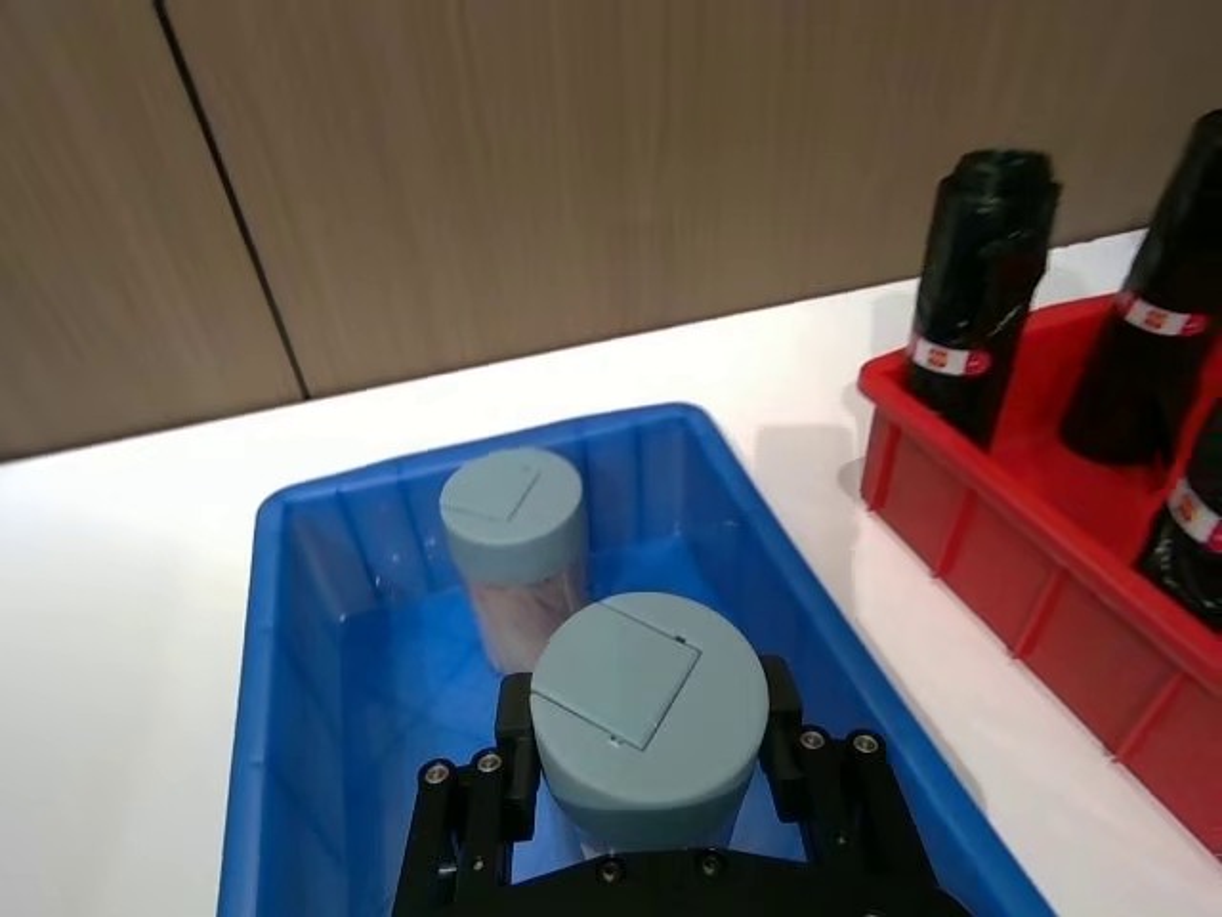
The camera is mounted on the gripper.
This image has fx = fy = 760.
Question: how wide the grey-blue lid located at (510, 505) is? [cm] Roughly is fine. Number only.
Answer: 4

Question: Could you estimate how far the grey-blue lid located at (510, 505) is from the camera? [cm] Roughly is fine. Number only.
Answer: 25

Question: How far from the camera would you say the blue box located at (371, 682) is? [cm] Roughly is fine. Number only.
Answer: 29

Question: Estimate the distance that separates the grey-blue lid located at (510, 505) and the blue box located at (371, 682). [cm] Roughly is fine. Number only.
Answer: 10

